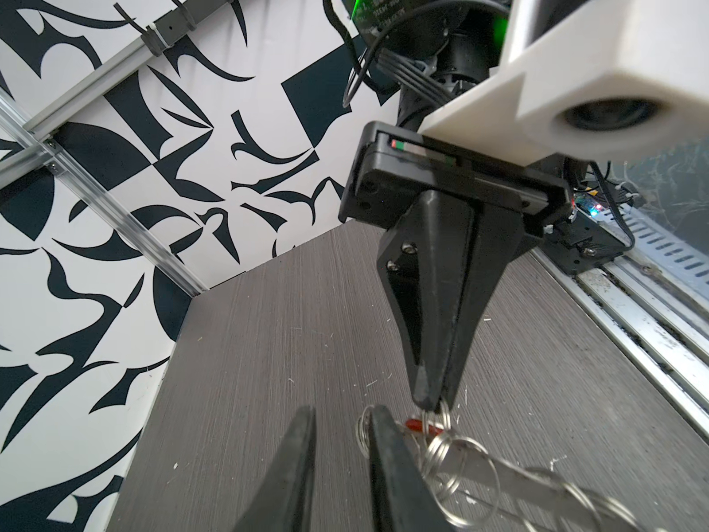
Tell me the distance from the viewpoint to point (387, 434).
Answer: 8.0 cm
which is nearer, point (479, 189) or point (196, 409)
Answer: Point (479, 189)
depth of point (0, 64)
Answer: 48.0 cm
